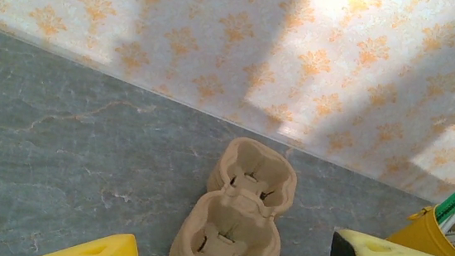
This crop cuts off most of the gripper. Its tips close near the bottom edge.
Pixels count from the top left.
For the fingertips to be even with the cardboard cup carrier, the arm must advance 22.5 centimetres.
